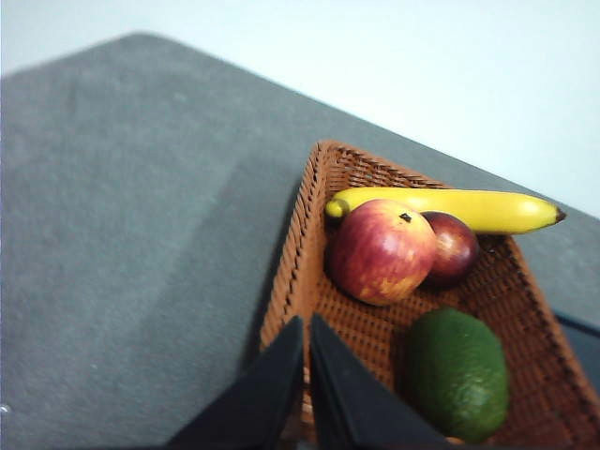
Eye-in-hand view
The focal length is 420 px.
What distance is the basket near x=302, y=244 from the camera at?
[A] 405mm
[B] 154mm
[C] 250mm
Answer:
C
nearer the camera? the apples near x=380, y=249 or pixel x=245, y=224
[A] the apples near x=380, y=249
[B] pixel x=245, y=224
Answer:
A
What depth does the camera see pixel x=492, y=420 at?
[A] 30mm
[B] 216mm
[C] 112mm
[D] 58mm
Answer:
B
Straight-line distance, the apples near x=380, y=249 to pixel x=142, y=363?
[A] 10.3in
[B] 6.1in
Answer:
B
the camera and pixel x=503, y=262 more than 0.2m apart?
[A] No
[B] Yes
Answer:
B
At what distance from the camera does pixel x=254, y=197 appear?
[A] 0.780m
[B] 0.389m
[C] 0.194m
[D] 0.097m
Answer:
B
